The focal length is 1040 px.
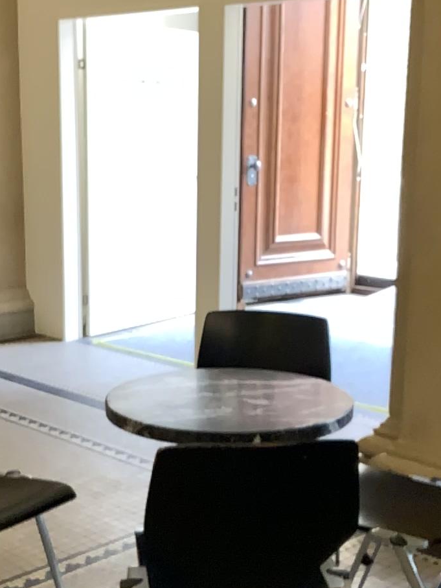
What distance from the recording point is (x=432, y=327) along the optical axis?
144 inches

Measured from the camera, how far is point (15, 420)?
4.74 metres

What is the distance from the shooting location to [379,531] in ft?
8.92

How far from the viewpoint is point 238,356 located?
10.6 ft

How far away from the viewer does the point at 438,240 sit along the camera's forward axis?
11.8 feet

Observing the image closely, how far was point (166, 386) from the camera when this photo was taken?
285cm

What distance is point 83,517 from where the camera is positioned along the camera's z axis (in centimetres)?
374
